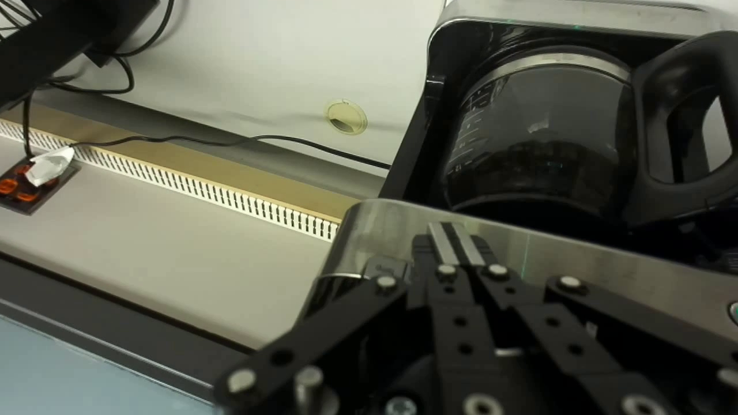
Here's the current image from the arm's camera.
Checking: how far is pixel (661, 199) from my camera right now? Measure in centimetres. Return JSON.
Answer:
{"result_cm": 20.1}
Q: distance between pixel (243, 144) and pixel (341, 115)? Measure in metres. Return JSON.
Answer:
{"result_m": 0.236}
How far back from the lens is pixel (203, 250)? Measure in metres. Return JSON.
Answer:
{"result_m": 0.705}
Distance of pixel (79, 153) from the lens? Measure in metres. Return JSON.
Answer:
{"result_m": 0.760}
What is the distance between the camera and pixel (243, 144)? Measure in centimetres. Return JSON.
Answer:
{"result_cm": 82.4}
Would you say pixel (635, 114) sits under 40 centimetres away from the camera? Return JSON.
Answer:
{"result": true}
